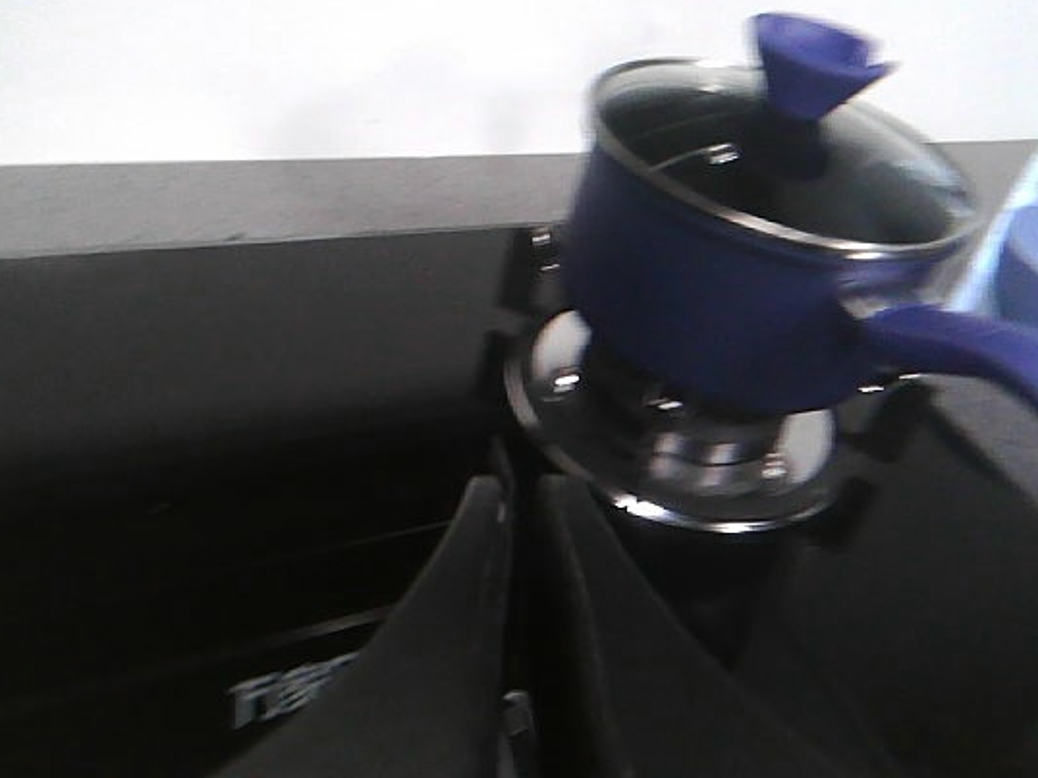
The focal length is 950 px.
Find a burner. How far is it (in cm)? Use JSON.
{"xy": [680, 460], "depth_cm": 42.4}
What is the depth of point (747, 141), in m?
0.388
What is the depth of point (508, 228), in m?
0.591
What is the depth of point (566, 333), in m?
0.493
